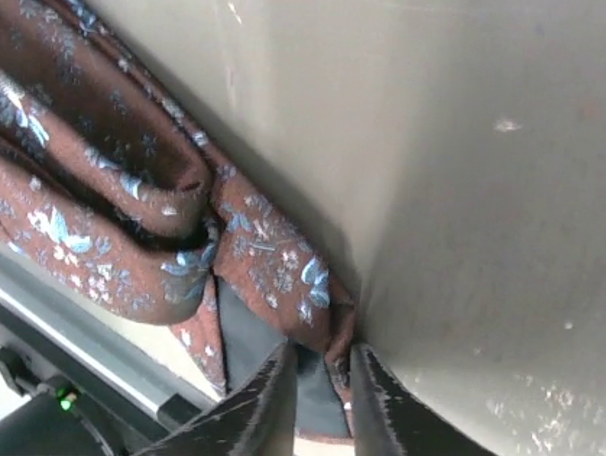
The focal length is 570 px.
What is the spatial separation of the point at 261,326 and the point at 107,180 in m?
0.054

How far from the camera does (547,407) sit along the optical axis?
0.369ft

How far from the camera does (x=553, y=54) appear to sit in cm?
8.3

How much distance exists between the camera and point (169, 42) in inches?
5.31

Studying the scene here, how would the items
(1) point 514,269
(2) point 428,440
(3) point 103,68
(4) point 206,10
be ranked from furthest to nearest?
(3) point 103,68 > (4) point 206,10 > (1) point 514,269 > (2) point 428,440

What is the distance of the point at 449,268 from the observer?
0.369 ft

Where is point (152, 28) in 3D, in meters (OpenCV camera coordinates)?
(-0.034, -0.046, 0.136)

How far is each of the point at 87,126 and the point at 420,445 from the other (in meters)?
0.113

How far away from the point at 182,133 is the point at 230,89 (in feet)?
0.058

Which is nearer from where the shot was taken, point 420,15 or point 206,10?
point 420,15

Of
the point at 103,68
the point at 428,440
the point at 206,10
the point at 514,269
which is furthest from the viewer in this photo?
the point at 103,68

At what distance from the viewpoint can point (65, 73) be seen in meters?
0.147

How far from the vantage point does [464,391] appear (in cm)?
12.6

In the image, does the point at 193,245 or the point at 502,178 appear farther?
the point at 193,245

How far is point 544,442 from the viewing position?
4.63 inches

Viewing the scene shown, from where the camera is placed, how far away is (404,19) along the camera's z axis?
9.5cm

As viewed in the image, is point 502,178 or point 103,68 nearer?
point 502,178

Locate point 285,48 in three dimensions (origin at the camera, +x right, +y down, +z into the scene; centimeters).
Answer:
(-0.3, -3.5, 11.4)

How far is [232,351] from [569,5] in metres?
0.131

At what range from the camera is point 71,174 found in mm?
140

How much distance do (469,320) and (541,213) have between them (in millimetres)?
31

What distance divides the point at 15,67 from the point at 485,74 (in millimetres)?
119

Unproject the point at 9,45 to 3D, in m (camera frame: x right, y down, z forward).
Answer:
(-0.074, -0.046, 0.151)
